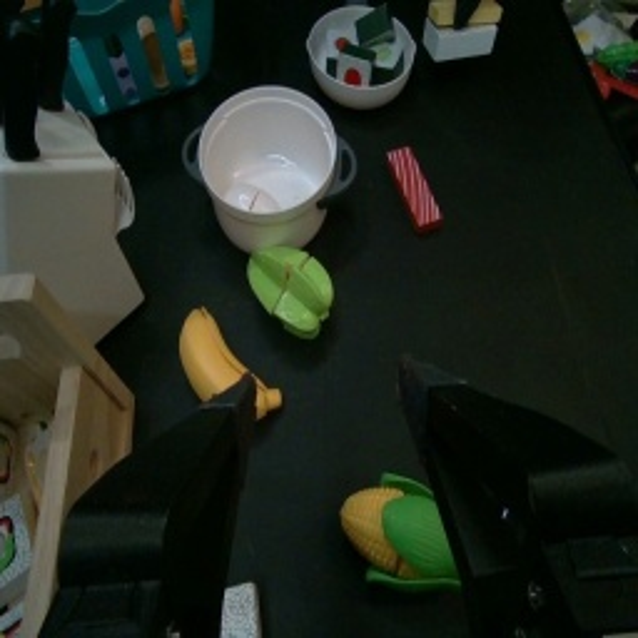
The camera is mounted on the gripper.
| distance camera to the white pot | 400 mm |
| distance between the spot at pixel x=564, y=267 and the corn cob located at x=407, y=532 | 261 mm |
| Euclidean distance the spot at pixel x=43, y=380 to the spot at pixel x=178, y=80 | 297 mm |
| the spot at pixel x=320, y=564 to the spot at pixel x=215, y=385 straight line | 123 mm |
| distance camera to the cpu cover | cpu cover not visible |
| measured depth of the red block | 392 mm |
